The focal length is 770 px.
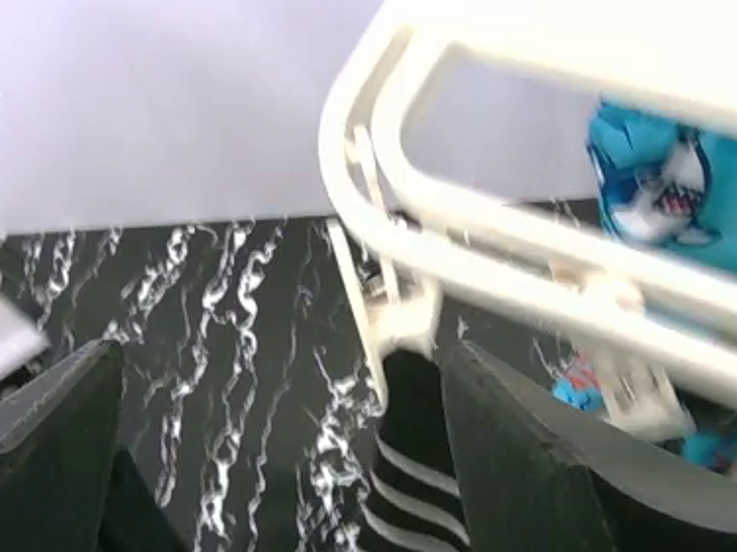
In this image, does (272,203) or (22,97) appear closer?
(22,97)

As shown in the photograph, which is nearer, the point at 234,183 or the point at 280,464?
the point at 280,464

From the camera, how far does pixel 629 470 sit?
0.087 meters

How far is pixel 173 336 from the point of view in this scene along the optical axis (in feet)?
2.545

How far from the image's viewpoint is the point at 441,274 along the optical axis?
0.166 m

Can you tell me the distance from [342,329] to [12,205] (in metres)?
0.449

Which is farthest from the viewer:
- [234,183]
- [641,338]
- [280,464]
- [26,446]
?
[234,183]

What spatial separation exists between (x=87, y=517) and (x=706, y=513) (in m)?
0.092

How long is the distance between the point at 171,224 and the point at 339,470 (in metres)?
0.364

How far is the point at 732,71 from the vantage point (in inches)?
6.44

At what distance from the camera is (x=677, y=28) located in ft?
0.551

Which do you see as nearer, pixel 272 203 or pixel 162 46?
pixel 162 46

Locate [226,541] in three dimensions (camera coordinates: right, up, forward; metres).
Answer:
(-0.120, -0.224, 0.645)

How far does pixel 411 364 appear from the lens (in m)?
0.187

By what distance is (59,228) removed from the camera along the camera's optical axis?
912 millimetres

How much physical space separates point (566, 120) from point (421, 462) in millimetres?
498

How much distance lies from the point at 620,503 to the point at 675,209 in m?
0.240

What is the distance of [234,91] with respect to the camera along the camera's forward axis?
648 millimetres

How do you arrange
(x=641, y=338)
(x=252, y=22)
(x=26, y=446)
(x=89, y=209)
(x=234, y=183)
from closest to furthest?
(x=26, y=446) < (x=641, y=338) < (x=252, y=22) < (x=234, y=183) < (x=89, y=209)

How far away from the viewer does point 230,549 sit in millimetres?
641

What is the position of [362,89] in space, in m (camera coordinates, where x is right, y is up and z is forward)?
(-0.002, 0.042, 0.173)

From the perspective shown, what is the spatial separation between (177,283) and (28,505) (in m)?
0.737

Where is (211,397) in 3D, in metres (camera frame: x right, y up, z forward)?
(-0.150, -0.116, 0.725)
